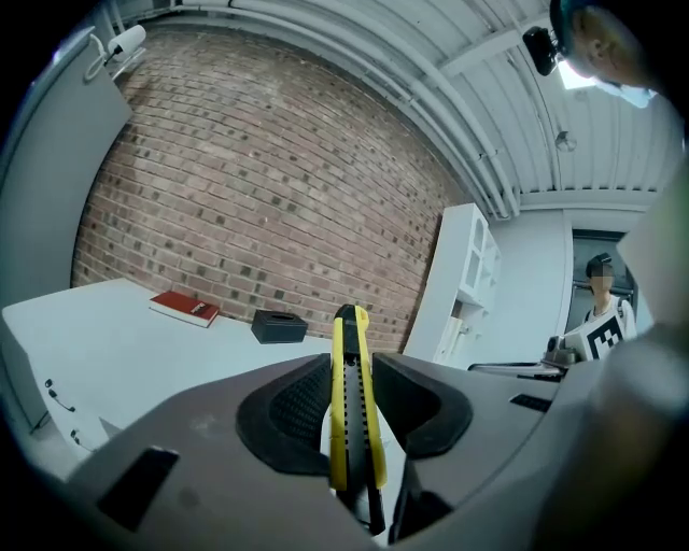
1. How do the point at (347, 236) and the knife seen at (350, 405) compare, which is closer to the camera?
The knife seen at (350, 405).
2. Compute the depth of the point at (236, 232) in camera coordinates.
608mm.
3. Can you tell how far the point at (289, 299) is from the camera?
748mm.
